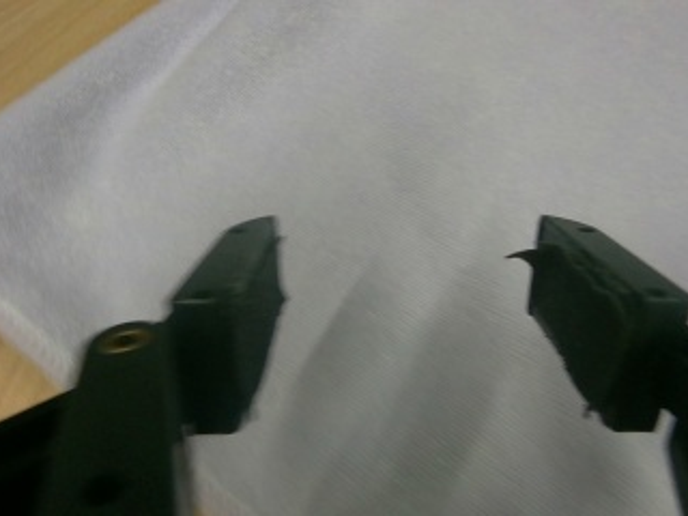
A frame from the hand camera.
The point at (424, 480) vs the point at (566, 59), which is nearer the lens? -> The point at (424, 480)
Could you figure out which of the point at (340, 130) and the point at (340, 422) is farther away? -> The point at (340, 130)
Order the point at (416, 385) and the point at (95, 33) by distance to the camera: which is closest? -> The point at (416, 385)
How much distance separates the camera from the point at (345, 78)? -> 164 mm
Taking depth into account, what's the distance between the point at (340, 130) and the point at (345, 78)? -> 22 mm
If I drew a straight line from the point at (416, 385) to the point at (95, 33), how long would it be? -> 176 mm
